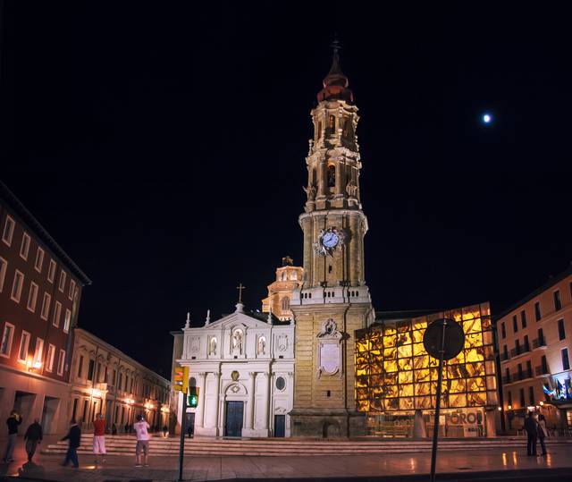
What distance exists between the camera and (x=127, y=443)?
25359mm

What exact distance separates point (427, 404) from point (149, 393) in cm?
4412

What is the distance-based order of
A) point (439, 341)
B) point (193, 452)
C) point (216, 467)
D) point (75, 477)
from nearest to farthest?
1. point (439, 341)
2. point (75, 477)
3. point (216, 467)
4. point (193, 452)

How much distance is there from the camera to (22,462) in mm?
17922

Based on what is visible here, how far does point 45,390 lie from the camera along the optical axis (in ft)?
119

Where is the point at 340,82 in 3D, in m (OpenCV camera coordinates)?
(5.42, -15.85, 54.38)

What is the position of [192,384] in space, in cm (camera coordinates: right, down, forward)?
(-313, 482, 1819)

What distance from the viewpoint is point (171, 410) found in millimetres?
52000

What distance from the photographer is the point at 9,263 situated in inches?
1196

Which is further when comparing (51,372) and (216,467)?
(51,372)

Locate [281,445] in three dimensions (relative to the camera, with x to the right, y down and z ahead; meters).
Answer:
(-0.23, 9.37, 24.86)

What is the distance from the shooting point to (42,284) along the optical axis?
118 ft

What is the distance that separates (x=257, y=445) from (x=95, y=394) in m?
27.4

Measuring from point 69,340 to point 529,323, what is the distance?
3817cm

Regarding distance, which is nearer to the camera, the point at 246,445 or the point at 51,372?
the point at 246,445

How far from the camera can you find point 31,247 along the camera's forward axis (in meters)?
34.0

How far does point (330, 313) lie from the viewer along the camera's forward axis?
4469 centimetres

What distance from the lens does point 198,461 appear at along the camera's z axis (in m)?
19.8

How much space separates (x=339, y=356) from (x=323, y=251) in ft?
29.6

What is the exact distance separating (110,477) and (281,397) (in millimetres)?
36054

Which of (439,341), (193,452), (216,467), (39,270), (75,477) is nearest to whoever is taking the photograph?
(439,341)

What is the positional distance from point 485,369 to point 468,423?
3.90 m

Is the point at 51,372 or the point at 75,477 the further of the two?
the point at 51,372
